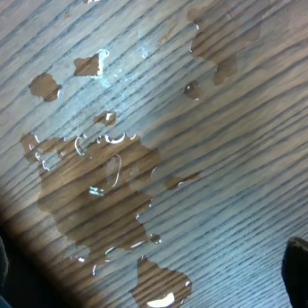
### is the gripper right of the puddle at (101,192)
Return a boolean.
True

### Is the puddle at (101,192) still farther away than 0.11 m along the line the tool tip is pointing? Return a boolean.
False

